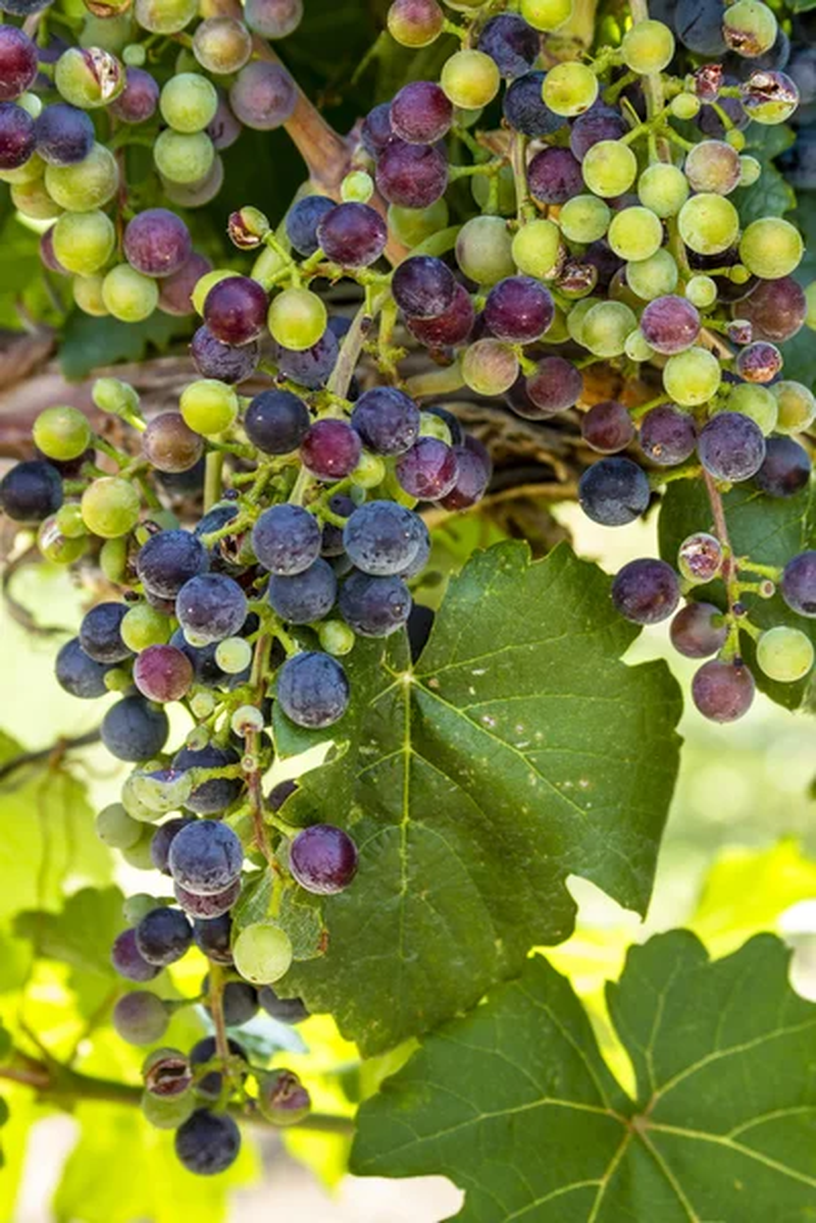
Query: Distance of the ripe dark grape at (313, 689) from the lens? Round it.
Result: 16 in
Query: Is the distance from the camera to the grape leaf at (484, 791) smaller than the distance from the camera to the spot at (227, 306)? Reply YES or NO.
Result: NO
Query: Verify: the spot at (13, 43) has smaller depth from the camera than the spot at (368, 802). Reply YES or NO.
Result: YES
Query: What distance is the spot at (759, 516) from the camera at? Round it.
Result: 19 in
